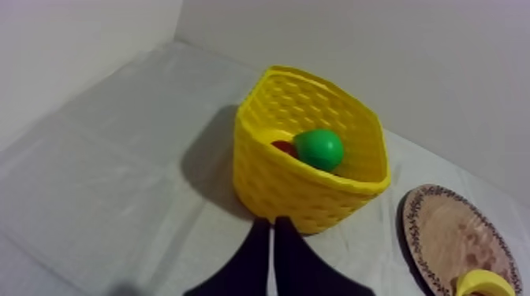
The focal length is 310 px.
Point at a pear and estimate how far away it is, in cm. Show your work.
Pixel: (319, 148)
Edge pixels: (294, 137), (343, 157)
Apparent size = sqrt((343 - 294)^2 + (157 - 137)^2) = 53 px
True size ≈ 7.8 cm
Distance = focal length * true size / apparent size = 310 * 7.8 / 53 = 45.6 cm
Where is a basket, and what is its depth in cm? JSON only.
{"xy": [292, 190], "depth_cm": 29.4}
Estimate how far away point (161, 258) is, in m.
0.274
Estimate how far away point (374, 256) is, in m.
0.355
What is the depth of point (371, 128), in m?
0.424
